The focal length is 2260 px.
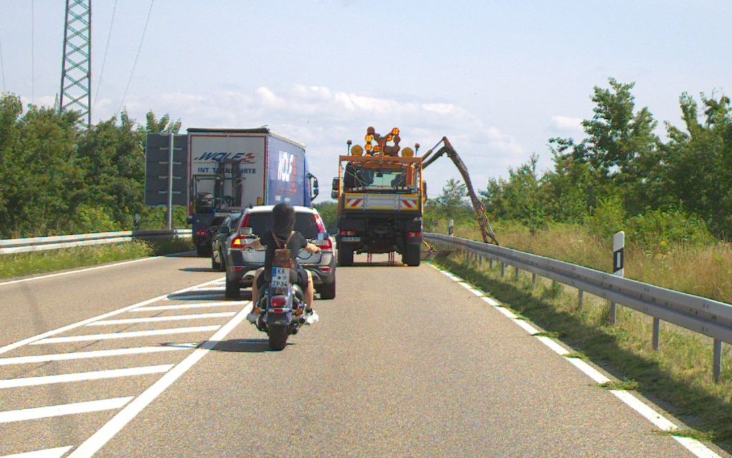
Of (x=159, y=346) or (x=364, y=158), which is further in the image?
(x=364, y=158)

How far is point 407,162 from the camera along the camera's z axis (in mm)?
63457

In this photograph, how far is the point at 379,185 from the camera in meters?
60.6

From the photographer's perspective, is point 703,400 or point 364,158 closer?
point 703,400

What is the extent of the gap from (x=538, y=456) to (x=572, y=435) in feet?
4.38

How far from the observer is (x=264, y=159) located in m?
70.8

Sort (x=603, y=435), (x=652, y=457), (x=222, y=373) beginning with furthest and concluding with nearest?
(x=222, y=373), (x=603, y=435), (x=652, y=457)

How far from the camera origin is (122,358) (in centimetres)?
2212

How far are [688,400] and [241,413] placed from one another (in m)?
3.66

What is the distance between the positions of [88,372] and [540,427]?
5788 mm

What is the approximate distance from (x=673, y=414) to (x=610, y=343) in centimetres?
772

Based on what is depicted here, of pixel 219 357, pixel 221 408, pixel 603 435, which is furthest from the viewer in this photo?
pixel 219 357

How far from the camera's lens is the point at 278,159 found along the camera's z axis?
2788 inches

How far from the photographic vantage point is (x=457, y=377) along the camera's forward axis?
790 inches

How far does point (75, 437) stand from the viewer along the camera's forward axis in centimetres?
1470

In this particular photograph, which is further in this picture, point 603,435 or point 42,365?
point 42,365

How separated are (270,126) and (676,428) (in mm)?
55661

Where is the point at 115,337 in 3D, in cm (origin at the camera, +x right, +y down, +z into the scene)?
(-284, 122, 2563)

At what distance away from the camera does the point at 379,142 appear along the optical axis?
208ft

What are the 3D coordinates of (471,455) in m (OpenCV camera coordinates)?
(0.64, 1.37, 13.75)

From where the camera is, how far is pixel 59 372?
20173 millimetres

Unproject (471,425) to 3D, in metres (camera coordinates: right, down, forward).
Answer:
(0.74, 1.36, 15.70)

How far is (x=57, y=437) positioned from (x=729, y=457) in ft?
14.3
